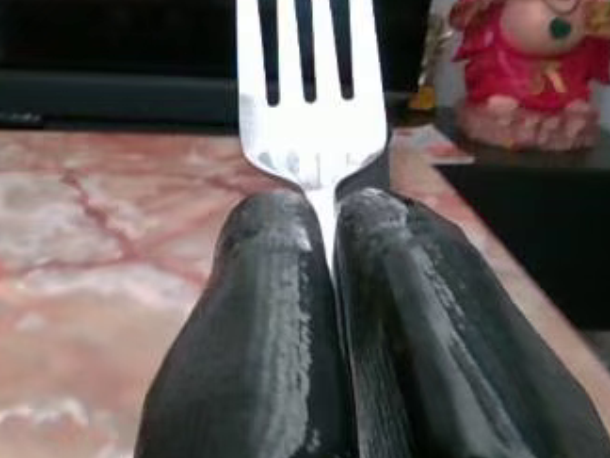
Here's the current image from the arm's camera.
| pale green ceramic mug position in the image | not in this picture |
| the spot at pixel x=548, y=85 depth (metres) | 1.52 |
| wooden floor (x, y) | wooden floor not visible |
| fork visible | yes |
